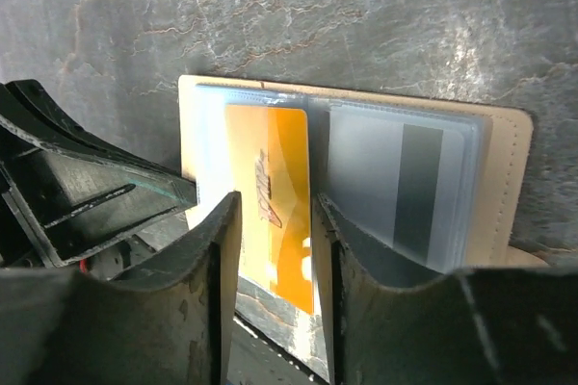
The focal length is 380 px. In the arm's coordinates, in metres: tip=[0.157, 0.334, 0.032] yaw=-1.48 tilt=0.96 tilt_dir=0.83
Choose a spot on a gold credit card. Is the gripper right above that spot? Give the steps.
Gold credit card: at (267, 137)
Spot straight below the gripper: (297, 194)
Gap right in the image ≈ -0.015 m
Gap up in the image ≈ 0.022 m
Image right, in the arm's axes = (cos(yaw), sin(yaw)) = (cos(-1.48), sin(-1.48)) = (0.091, -0.996)
Image up, in the arm's axes = (-sin(yaw), cos(yaw)) = (0.996, 0.091)
Move = gap right · image right + gap up · image up = -0.015 · (0.091, -0.996) + 0.022 · (0.996, 0.091) = (0.021, 0.017) m
Goal = tip + move = (0.157, 0.334) + (0.021, 0.017) = (0.178, 0.351) m
Length of the move = √(0.021² + 0.017²) = 0.027 m
Lined up (within 0.02 m)? 0.027 ≥ 0.02, so no
